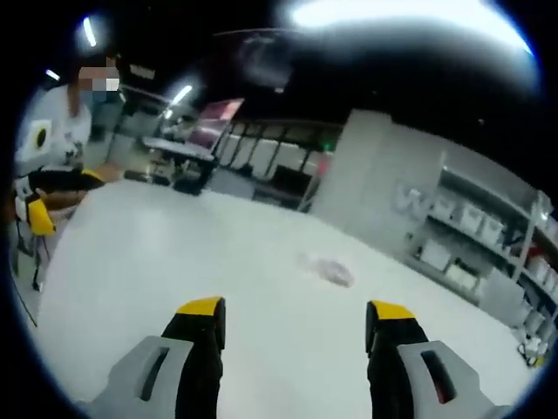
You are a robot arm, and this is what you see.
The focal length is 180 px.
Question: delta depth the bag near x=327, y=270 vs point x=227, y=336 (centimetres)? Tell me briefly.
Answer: Roughly 26 centimetres farther from the camera.

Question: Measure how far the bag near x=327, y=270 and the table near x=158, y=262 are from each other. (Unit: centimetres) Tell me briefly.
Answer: About 34 centimetres, straight-line.

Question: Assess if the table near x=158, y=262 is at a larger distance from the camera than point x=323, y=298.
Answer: no

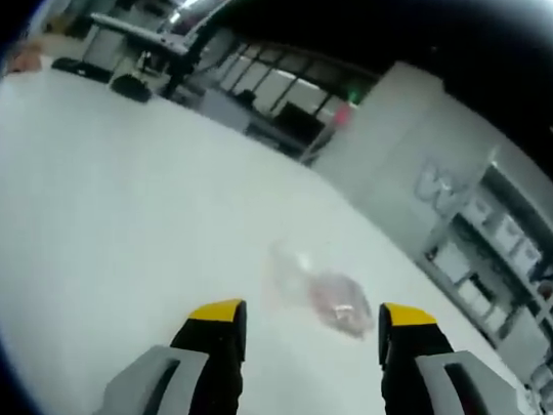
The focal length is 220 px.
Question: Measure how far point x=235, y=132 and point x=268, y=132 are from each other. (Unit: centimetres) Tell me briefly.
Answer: About 164 centimetres, straight-line.

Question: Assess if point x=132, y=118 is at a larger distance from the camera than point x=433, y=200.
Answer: no

